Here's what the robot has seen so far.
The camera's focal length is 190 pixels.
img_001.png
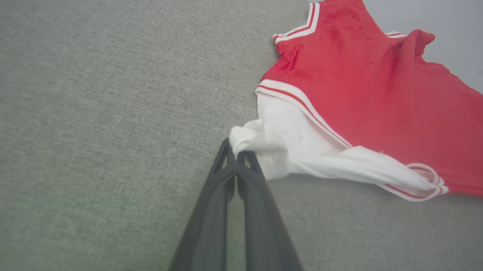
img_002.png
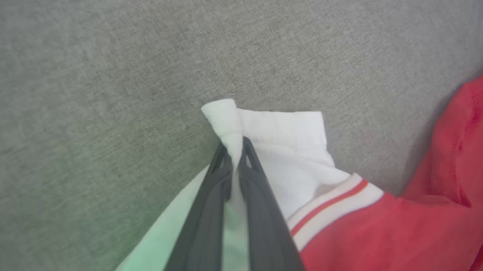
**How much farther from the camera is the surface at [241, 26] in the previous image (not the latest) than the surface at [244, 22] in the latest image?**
9.6 cm.

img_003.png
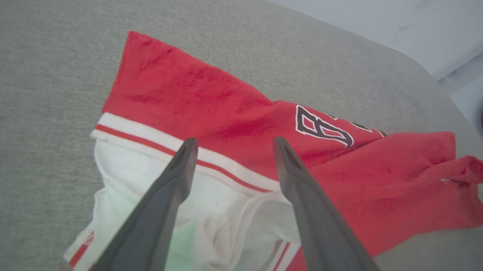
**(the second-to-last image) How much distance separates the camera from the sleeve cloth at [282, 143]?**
11.2 cm.

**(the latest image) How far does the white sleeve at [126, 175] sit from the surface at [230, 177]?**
7.3 cm.

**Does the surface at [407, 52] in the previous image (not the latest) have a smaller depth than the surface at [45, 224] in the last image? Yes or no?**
No.

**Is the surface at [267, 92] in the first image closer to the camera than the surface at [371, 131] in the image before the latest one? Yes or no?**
No.

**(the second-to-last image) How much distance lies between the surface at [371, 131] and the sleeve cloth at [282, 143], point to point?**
7.2 cm.

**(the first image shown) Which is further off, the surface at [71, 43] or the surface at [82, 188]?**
The surface at [71, 43].

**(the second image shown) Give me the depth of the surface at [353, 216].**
11.1 cm.

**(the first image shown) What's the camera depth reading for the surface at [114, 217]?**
10.3 cm.

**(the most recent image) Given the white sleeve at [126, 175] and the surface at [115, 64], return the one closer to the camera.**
The white sleeve at [126, 175].

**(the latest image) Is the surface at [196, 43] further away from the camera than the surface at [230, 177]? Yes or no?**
Yes.

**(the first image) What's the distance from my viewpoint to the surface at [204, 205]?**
6.7 cm.

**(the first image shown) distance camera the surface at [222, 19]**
20.6 cm.

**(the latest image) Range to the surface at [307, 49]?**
28.9 cm.

